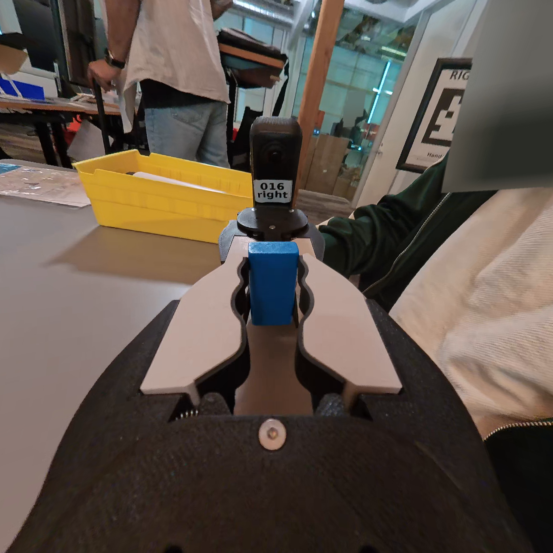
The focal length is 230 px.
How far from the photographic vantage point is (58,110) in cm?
200.4

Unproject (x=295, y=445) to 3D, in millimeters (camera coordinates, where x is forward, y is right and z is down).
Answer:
(48, 4, 35)

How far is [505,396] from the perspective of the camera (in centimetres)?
19.7

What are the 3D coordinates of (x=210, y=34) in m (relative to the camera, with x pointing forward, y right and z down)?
(1.018, -0.291, -1.063)

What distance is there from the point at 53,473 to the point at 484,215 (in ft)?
1.197

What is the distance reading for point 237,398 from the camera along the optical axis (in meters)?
0.211

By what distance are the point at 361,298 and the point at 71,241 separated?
449 millimetres

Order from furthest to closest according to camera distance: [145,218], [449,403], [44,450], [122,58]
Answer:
[122,58] > [145,218] > [44,450] > [449,403]

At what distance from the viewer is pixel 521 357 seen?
0.189 meters

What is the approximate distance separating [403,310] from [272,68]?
1738mm

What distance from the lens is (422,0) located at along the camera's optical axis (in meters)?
2.807

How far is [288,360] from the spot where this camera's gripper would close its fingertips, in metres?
0.153

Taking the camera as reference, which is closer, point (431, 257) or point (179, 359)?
point (179, 359)

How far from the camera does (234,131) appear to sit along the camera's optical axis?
256.4 cm

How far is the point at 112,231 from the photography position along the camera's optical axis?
0.410 m

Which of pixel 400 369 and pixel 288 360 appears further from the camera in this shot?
pixel 288 360

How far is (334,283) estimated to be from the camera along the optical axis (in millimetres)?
103

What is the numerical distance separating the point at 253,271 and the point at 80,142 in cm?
360.7

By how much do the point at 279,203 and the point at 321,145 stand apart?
4.433 m

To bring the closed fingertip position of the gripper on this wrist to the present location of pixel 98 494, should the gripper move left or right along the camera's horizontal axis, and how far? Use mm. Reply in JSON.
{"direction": "left", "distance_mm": 31}

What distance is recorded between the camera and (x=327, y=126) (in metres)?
4.319

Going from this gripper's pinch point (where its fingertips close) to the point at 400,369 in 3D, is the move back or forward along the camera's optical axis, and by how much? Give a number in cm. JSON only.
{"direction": "back", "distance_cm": 7.7}

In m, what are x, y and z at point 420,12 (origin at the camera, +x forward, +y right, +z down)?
(2.841, 1.761, -3.232)

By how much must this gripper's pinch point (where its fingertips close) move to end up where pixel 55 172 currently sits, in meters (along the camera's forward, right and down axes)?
(0.445, -0.560, -0.253)

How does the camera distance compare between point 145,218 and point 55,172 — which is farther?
point 55,172

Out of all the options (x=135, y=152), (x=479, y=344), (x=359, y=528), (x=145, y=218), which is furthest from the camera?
(x=135, y=152)

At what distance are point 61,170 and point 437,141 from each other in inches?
44.38
